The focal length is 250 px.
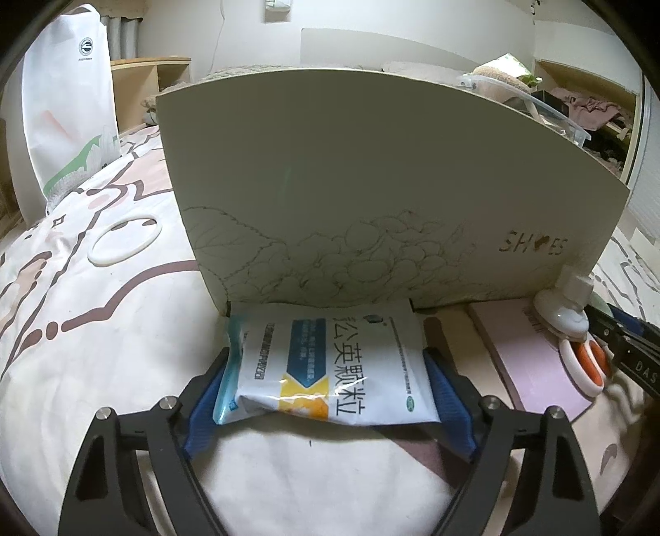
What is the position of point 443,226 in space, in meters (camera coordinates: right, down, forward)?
(0.050, -0.024, 0.099)

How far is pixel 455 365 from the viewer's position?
10.9 centimetres

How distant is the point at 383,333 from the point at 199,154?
4.04 inches

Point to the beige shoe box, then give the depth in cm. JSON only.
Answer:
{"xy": [371, 186], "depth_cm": 8.5}

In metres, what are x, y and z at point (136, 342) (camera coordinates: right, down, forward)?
(-0.105, 0.033, 0.107)

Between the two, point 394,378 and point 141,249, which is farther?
point 141,249

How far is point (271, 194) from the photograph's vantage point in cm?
8.6

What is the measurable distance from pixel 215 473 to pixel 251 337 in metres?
0.062

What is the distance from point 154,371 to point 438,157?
6.07 inches

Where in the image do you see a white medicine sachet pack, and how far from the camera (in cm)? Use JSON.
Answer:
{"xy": [351, 342], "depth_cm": 10.3}

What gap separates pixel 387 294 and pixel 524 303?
10.3 centimetres

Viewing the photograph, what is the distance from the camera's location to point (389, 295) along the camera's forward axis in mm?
126

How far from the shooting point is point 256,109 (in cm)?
6.4

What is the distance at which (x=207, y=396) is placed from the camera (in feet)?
0.255

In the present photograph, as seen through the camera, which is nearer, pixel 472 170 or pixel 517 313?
pixel 472 170

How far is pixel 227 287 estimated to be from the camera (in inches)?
4.64

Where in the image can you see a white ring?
(124, 243)

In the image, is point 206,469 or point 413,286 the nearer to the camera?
point 206,469

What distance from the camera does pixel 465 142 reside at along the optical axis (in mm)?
72

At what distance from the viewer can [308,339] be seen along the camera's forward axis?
0.103 m
